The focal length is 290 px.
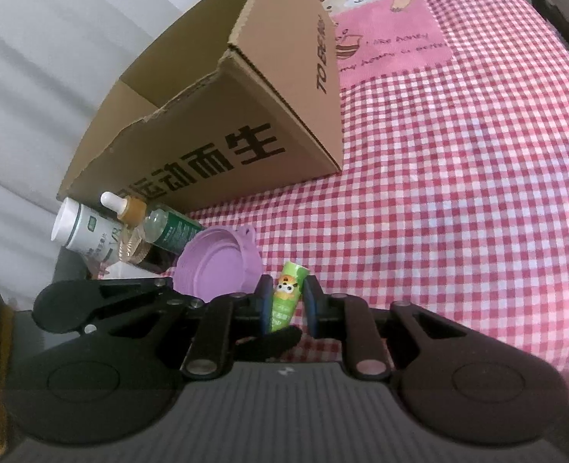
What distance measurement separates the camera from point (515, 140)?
11.6 centimetres

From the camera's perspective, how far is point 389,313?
8.9 centimetres

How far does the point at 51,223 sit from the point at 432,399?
1.324 metres

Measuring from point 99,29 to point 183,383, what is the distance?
1681 mm

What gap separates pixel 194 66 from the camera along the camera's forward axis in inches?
12.56

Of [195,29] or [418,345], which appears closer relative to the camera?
[418,345]

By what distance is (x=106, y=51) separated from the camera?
3.390 ft

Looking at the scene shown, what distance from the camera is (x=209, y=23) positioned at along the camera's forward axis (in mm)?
263

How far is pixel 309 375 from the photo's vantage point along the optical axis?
0.186 ft

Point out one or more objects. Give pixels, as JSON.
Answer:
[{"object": "purple bowl", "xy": [215, 271]}, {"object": "tabletop", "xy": [455, 195]}, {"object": "green tube", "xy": [287, 294]}, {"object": "open cardboard box", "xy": [220, 134]}]

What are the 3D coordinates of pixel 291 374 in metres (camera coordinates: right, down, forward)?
(0.001, 0.031, 0.057)

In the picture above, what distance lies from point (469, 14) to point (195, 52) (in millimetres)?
311

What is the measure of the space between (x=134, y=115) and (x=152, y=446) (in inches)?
16.52

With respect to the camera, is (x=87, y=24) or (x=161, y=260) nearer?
(x=161, y=260)

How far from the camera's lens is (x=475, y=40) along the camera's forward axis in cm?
14.3

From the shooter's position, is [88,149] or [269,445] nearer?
[269,445]

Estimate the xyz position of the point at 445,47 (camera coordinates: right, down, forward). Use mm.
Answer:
(123, -138, 159)

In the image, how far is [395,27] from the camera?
0.194 meters
